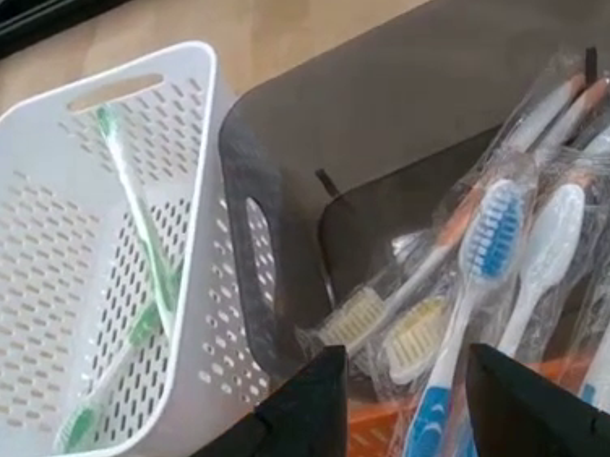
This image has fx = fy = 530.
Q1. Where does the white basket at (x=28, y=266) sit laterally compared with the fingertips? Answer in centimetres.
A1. 18.9 left

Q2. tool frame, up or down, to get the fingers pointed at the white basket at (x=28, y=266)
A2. down

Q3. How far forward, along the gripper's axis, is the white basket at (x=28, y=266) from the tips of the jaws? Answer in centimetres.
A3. 17.2

